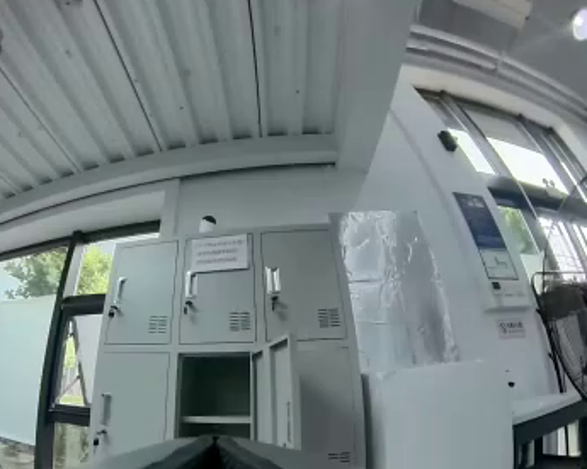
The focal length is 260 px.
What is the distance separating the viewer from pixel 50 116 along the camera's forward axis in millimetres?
1241

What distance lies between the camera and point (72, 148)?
1.49 m

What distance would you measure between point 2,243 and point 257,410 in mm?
2883

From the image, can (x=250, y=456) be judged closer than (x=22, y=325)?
Yes

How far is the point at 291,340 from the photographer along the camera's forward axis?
54.3 centimetres

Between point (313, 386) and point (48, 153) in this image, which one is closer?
point (313, 386)

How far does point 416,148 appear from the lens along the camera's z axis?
2.20 meters

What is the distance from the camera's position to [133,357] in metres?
0.66

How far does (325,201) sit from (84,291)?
1.92 meters

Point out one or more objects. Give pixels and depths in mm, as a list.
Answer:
- grey locker bank [140,318]: 746 mm

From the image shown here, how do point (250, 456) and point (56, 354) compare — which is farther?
point (56, 354)

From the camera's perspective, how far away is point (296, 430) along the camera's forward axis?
1.420ft

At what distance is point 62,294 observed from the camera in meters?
1.40

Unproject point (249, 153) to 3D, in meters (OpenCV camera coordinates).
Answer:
(-0.282, -0.558, 1.785)

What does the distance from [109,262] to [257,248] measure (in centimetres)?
153.3

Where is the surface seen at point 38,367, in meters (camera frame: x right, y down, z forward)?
(-1.874, 0.888, 1.118)

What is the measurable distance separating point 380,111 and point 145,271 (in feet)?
5.11

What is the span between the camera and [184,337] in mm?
726
